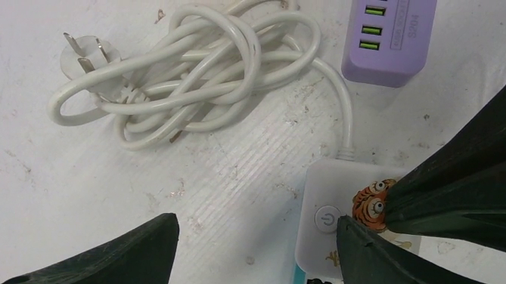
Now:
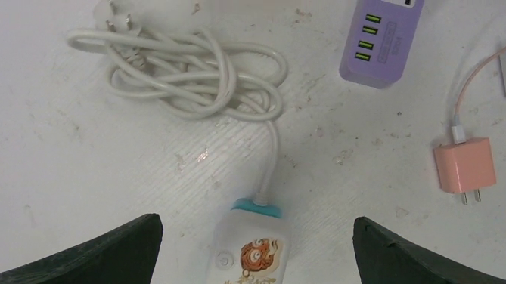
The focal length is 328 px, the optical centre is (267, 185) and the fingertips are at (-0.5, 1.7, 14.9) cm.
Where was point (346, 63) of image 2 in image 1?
[349, 56]
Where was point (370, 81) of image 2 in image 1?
[384, 78]
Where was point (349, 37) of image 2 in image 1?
[349, 25]
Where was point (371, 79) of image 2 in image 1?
[384, 74]
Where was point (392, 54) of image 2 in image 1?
[408, 37]
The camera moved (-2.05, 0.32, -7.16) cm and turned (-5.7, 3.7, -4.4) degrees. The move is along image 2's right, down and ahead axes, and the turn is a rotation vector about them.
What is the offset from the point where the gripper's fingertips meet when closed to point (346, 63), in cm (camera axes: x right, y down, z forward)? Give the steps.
In image 1: (349, 56)
Lens distortion: small
Corrected for the turn = (349, 56) rotated by (5.7, -3.7, 4.4) degrees = (341, 25)
Parallax in y = 25 - 63 = -38 px
Pixels from centre = 25 - 185 = -160 px
Depth = (focal length × move down - pixels from centre × move ahead) / parallax = (328 × 0.32 - (-160) × (-7.16)) / (-38) = (104.96 - 1145.6) / (-38) = -1040.64 / (-38) = 27.4 cm
Right of the camera = (x - centre x) × depth / focal length = (346 - 267) × 27.4 / 328 = 6.6 cm
Down from the camera = (y - centre y) × depth / focal length = (63 - 185) × 27.4 / 328 = -10.2 cm
From the fingertips = (right, down, depth) - fingertips = (6.6, -10.2, 27.4) - (-0.5, 1.7, 14.9) = (7.1, -11.9, 12.5) cm
Between the fingers? no
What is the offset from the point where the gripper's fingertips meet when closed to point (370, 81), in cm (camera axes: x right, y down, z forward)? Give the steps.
In image 1: (384, 78)
Lens distortion: small
Corrected for the turn = (384, 78) rotated by (5.7, -3.7, 4.4) degrees = (374, 52)
Parallax in y = 52 - 81 = -29 px
Pixels from centre = 52 - 185 = -133 px
Depth = (focal length × move down - pixels from centre × move ahead) / parallax = (328 × 0.32 - (-133) × (-7.16)) / (-29) = (104.96 - 952.28) / (-29) = -847.32 / (-29) = 29.2 cm
Right of the camera = (x - centre x) × depth / focal length = (370 - 267) × 29.2 / 328 = 9.2 cm
Down from the camera = (y - centre y) × depth / focal length = (81 - 185) × 29.2 / 328 = -9.3 cm
From the fingertips = (right, down, depth) - fingertips = (9.2, -9.3, 29.2) - (-0.5, 1.7, 14.9) = (9.7, -11.0, 14.3) cm
Between the fingers? no
